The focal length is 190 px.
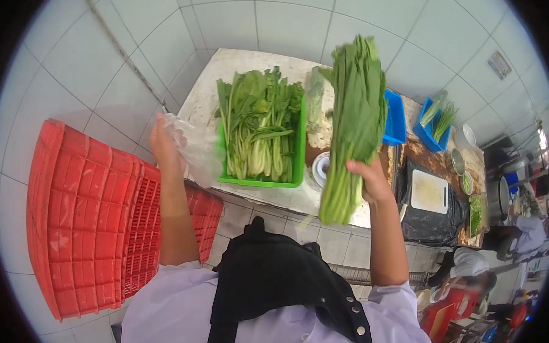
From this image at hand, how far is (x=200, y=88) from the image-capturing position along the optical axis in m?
0.865

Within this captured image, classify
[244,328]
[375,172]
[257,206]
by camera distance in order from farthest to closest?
[257,206] → [375,172] → [244,328]

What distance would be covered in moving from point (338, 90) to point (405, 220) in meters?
0.737

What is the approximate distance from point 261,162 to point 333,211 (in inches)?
13.68

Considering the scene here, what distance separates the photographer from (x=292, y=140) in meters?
0.775

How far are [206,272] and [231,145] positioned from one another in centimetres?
50.0

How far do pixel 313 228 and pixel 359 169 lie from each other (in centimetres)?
134.8

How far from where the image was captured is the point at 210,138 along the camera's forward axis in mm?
807

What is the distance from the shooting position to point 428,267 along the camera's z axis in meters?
1.300

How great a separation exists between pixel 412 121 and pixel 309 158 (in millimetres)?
707

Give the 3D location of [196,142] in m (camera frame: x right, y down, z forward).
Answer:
(-0.363, -0.136, 0.814)

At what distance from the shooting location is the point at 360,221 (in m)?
0.708

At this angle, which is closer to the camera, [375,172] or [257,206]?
[375,172]

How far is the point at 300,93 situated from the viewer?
2.211 feet

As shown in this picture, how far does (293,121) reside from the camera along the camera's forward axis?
736 mm

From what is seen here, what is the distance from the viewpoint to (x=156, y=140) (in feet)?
1.116

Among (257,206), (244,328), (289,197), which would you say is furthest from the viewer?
(257,206)

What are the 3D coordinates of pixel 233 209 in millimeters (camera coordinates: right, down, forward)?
(-366, 334, 1627)

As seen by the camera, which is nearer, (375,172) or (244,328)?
(244,328)

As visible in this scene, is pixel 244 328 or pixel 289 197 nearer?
pixel 244 328

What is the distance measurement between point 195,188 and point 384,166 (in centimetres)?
98.9

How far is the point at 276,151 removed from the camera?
0.686 meters

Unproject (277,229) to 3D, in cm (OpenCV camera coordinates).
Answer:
(2.5, 50.6, 159.4)
